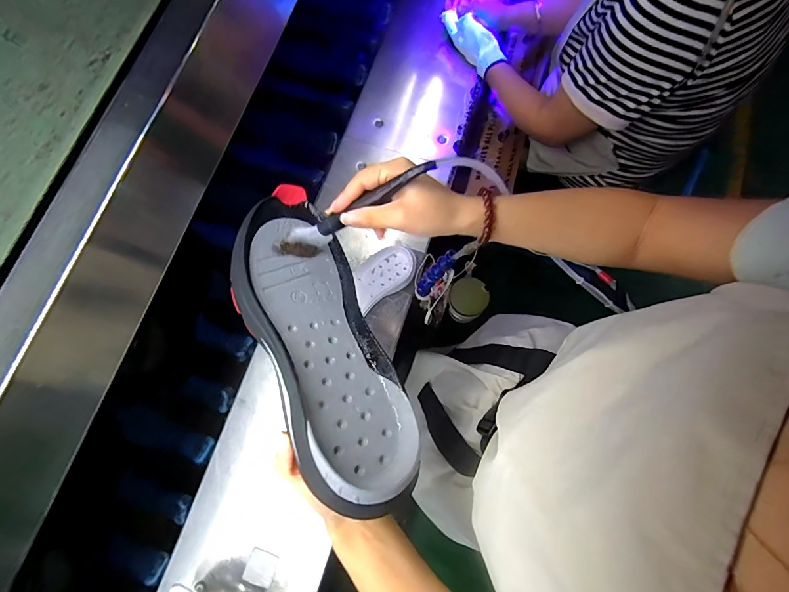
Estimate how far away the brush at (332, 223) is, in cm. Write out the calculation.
Edges: (277, 250), (437, 166)
Real size across the line of sight ≈ 15.8 cm
Size in pixels = sqrt((437 - 277)^2 + (250 - 166)^2) = 181 px
Focal length ≈ 380 px
Depth = focal length * real size / size in pixels = 380 * 15.8 / 181 = 33.2 cm
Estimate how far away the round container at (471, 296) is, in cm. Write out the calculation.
Edges: (467, 275), (467, 322)
Real size across the line of sight ≈ 8.6 cm
Size in pixels = 322 - 275 = 47 px
Depth = focal length * real size / size in pixels = 380 * 8.6 / 47 = 69.5 cm
